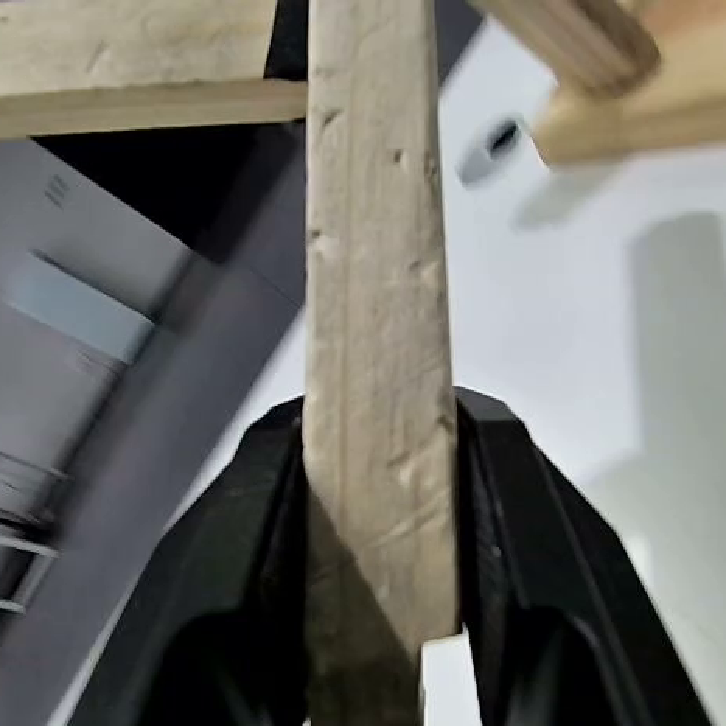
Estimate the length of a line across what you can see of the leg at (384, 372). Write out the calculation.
Physical size ≈ 2.1 cm
Edge pixels: (307, 374), (451, 371)
Size in the image = √((451 − 307)² + (374 − 371)²) = 144 px
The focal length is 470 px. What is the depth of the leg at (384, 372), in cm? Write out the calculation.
Distance = focal length × physical size ÷ size in the image = 470 × 2.1 ÷ 144 = 6.9 cm
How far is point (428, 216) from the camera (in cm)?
7.7
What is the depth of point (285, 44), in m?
0.102
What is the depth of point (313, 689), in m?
0.063
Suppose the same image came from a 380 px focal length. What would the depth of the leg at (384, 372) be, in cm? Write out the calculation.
Distance = focal length × physical size ÷ size in the image = 380 × 2.1 ÷ 144 = 5.5 cm
